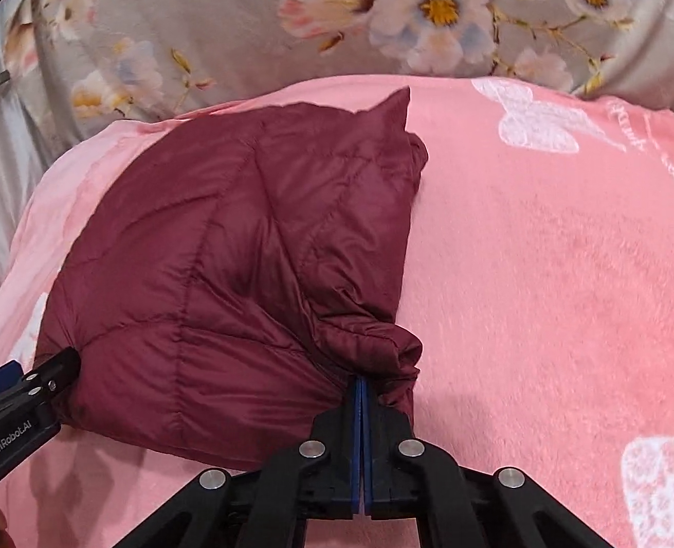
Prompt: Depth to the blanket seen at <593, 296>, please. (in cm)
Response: 15.1 cm from the camera.

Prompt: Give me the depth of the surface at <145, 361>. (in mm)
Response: Maybe 105 mm.

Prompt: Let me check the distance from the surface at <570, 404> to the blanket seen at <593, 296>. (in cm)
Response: That's roughly 8.0 cm.

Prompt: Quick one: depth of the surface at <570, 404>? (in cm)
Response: Roughly 11.2 cm.

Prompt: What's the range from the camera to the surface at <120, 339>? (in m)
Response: Close to 0.109 m.

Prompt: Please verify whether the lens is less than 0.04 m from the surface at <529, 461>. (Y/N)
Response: N

